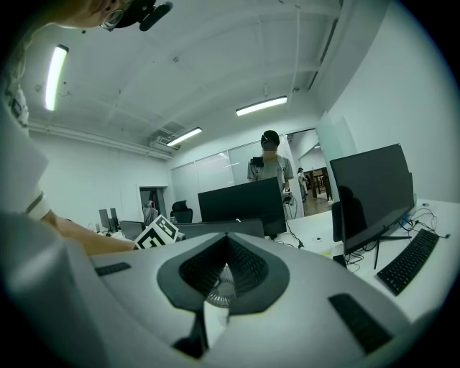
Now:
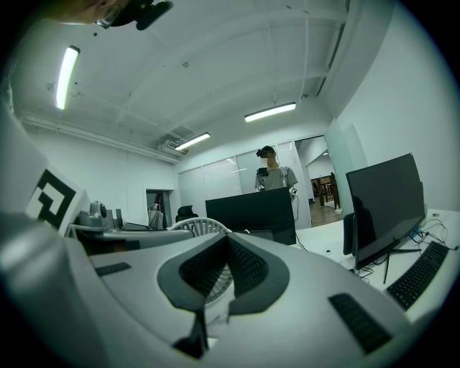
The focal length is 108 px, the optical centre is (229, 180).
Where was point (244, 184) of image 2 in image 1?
[237, 178]
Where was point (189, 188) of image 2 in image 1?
[183, 184]
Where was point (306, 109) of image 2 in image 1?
[297, 102]
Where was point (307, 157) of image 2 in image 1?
[300, 150]
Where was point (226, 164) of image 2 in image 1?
[219, 158]
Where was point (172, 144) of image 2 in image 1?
[164, 140]
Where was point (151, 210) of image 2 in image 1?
[145, 208]
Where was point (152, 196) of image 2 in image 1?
[146, 194]
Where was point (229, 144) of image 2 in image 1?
[221, 138]
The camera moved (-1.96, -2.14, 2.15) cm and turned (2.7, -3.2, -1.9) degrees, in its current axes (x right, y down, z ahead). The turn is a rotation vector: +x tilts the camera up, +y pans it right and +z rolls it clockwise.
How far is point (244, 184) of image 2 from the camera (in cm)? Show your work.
Same point in image 1: (237, 178)
Lens distortion: small
With the camera's turn undone = (237, 178) rotated by (-2.7, 3.2, 1.9) degrees = (243, 183)
Parallax in x = 243 - 244 = -1 px, too small to triangulate
Estimated depth: about 290.4 cm
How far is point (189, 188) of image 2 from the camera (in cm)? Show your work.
Same point in image 1: (183, 184)
Lens distortion: small
With the camera's turn undone = (183, 184) rotated by (-2.7, 3.2, 1.9) degrees = (190, 188)
Parallax in x = 190 - 189 = 1 px, too small to triangulate
Estimated depth: about 365.5 cm
